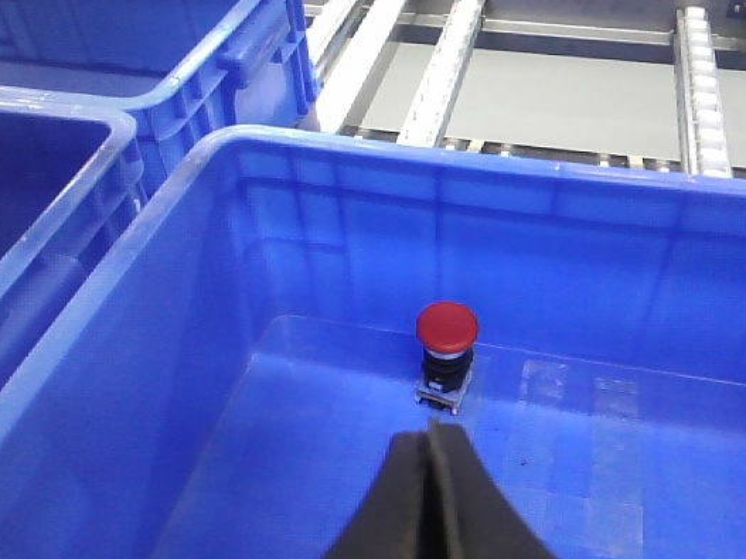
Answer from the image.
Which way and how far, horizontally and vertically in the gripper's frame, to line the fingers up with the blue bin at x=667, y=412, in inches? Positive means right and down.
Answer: [6.4, 6.7]
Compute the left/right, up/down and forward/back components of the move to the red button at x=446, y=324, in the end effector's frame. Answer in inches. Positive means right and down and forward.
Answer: [0.5, 3.9, 11.6]
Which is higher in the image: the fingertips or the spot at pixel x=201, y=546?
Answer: the fingertips
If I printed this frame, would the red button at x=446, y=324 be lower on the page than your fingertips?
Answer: no
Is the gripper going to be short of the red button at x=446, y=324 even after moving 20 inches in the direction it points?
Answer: no
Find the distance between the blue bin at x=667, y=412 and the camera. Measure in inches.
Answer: 18.4
